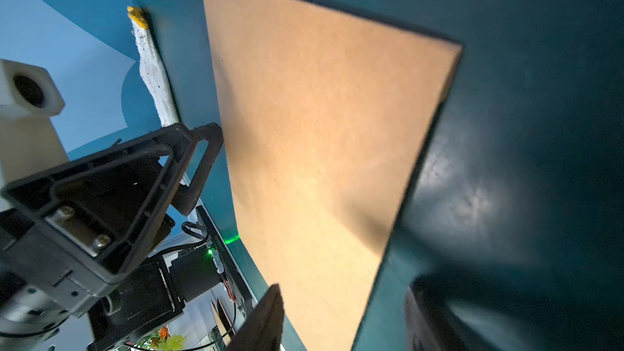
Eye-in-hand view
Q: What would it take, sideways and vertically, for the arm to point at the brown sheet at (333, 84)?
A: Move the gripper 3 mm to the left and 70 mm up.
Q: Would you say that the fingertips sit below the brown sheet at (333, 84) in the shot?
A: Yes.
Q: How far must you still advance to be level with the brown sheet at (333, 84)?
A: It's 34 mm.
